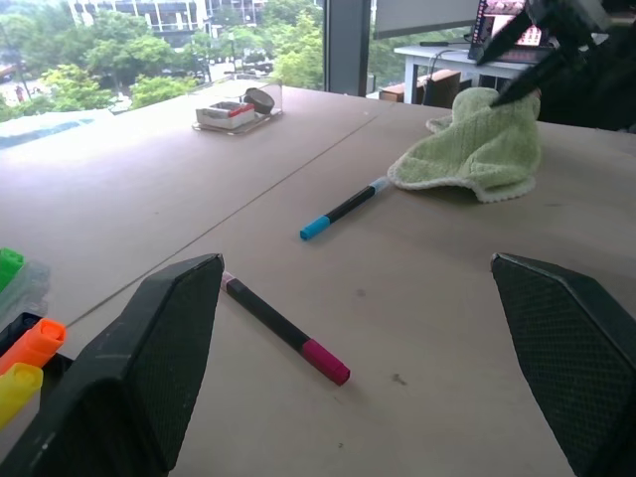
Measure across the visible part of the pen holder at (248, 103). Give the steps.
True span ≈ 14.5 cm
Edges: (193, 106), (282, 102)
Span in the image = √((282 − 193)² + (106 − 102)²) = 89 px
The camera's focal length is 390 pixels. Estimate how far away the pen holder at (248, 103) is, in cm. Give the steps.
Depth = focal length × true span / span in the image = 390 × 14.5 / 89 = 63.5 cm
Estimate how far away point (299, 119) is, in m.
0.626
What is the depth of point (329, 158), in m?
0.489
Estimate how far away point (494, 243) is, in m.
0.327
